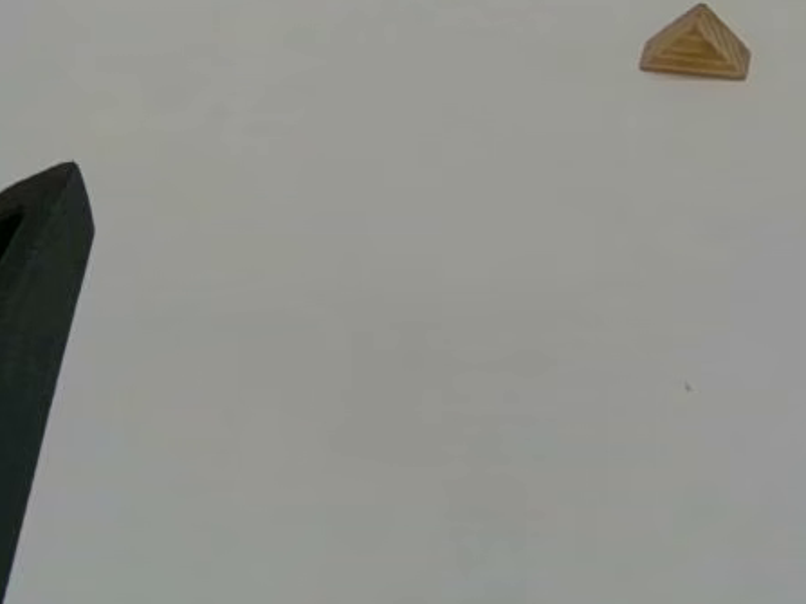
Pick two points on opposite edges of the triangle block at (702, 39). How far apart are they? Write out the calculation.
Physical span ≈ 4.1 cm
Opposite edges: (651, 36), (743, 43)
Span in pixels = √((743 - 651)² + (43 - 36)²) = 92 px
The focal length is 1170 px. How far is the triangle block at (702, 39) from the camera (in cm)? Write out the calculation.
Depth = focal length · physical span / span in pixels = 1170 · 4.1 / 92 = 52.1 cm
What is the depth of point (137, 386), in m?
0.399
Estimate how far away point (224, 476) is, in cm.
36.8
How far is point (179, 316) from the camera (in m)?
0.426
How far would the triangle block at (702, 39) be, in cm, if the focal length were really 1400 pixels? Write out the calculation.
Depth = focal length · physical span / span in pixels = 1400 · 4.1 / 92 = 62.4 cm
